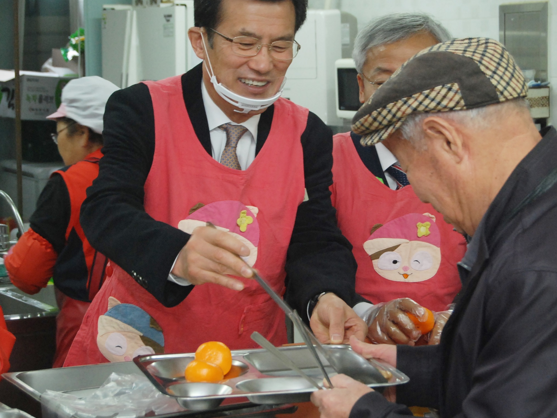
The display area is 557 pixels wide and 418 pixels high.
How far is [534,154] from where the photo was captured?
3.75 feet

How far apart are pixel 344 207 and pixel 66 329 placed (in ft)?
3.96

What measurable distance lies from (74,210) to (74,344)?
80 centimetres

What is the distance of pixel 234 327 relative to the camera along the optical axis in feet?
6.52

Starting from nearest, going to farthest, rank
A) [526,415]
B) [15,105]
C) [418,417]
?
[526,415], [418,417], [15,105]

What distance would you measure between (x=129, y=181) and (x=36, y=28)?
4.45 metres

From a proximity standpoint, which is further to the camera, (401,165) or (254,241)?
(254,241)

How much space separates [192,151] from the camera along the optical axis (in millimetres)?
1928

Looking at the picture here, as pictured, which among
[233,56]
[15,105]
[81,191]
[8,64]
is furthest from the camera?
[8,64]

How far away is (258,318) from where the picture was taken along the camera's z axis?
79.2 inches

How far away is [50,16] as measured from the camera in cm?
583

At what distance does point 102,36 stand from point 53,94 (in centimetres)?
64

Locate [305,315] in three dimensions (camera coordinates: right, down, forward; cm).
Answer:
(7, 27, 195)

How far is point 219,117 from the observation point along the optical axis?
1974 millimetres

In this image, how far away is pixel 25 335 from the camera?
3024 mm

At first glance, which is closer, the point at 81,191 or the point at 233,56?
the point at 233,56

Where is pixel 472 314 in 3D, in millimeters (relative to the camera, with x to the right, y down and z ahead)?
(297, 161, 1164)

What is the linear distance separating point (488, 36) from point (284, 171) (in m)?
2.67

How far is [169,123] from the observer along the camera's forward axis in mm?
1923

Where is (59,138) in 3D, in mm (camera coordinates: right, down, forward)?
(-875, -281, 3077)

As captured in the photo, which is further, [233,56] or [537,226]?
[233,56]

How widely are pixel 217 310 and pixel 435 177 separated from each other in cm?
89

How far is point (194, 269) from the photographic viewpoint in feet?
5.11
